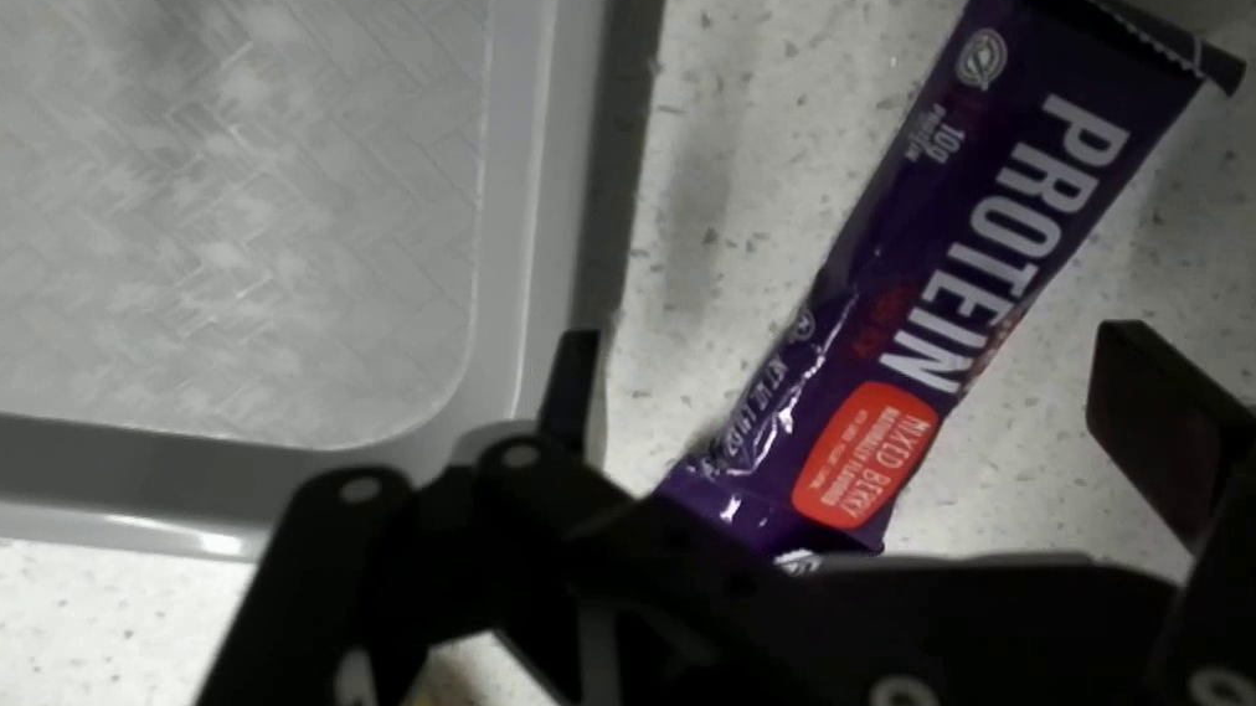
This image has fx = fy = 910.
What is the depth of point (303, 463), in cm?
19.7
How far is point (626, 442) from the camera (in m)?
0.20
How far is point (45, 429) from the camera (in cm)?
19.4
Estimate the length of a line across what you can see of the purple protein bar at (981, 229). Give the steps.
Real size ≈ 12.1 cm
Edge pixels: (793, 550), (1116, 0)
Apparent size = √((1116 − 793)² + (550 − 0)²) = 638 px
